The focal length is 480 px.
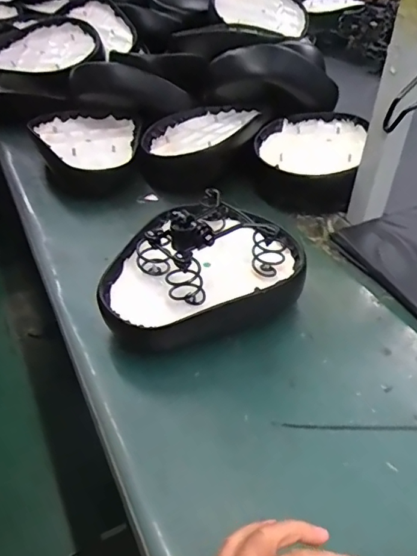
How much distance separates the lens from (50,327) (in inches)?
62.06

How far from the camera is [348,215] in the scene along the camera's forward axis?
79.9 centimetres

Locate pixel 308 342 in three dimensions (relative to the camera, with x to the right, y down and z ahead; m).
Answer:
(0.127, 0.082, 0.608)

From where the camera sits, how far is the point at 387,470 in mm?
483

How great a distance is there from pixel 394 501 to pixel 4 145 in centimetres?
96.6

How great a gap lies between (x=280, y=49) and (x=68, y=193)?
493 millimetres

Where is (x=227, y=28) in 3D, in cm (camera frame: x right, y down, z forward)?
(4.7, -63.2, 120.4)

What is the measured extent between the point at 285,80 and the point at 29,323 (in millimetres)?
1122

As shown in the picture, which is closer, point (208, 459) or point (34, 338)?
point (208, 459)

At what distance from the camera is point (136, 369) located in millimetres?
566

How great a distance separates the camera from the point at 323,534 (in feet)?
1.17

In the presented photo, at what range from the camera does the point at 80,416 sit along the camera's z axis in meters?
1.40

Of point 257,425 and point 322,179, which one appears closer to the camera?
point 257,425

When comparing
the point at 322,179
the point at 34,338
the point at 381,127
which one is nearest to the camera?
the point at 381,127

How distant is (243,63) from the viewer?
88.9 centimetres

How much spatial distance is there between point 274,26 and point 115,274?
999 mm

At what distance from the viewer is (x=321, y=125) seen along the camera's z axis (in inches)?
37.22

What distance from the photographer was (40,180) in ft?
3.04

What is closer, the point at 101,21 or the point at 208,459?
the point at 208,459

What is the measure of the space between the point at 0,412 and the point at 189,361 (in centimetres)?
106.6

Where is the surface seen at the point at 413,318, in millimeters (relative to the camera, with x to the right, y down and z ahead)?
(274, 54, 645)

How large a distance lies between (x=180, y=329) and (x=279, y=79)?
60.7 cm

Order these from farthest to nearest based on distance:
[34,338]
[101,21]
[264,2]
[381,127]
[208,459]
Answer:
[34,338], [264,2], [101,21], [381,127], [208,459]
